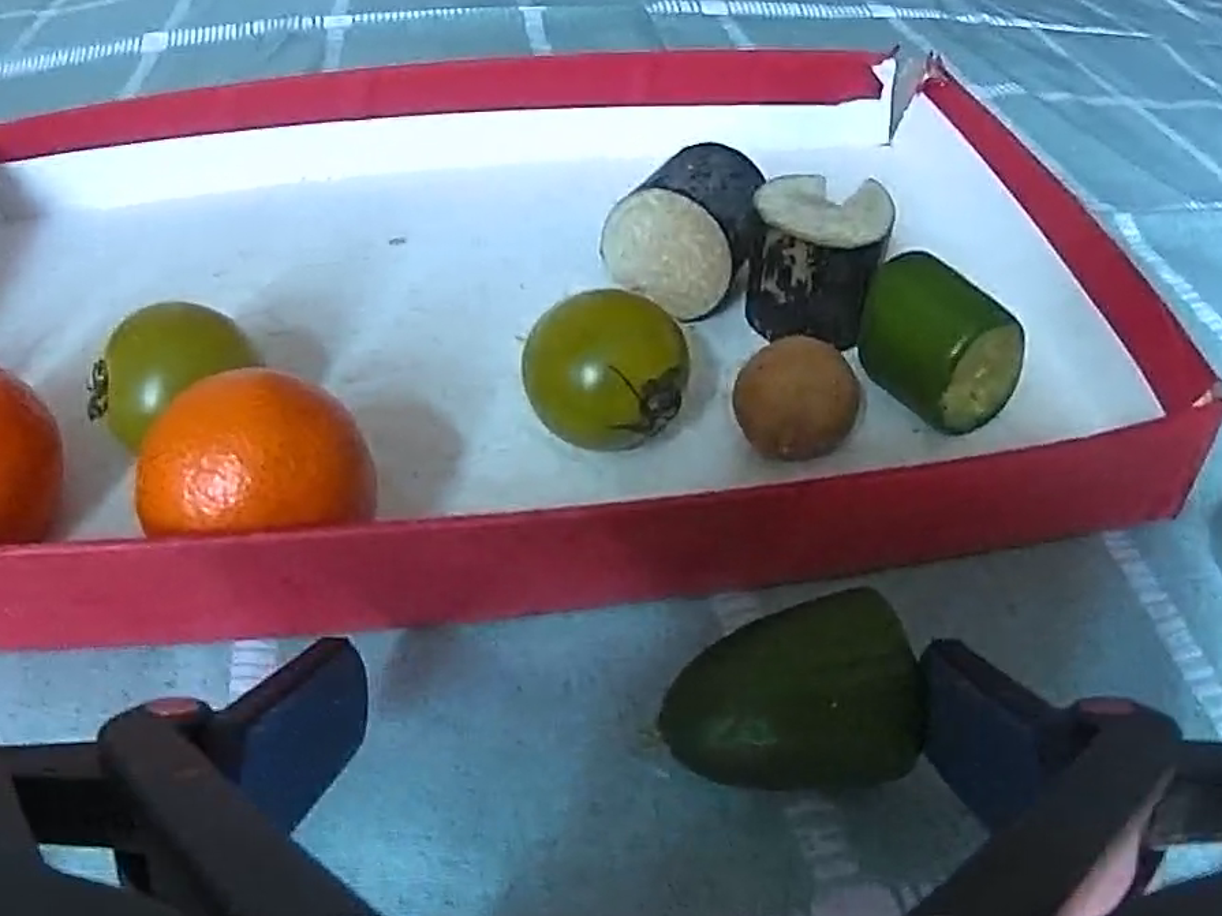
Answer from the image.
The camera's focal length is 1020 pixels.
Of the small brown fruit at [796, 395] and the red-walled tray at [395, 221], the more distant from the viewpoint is the red-walled tray.
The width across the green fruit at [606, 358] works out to three centimetres.
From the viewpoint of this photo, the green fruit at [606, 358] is twenty centimetres away.
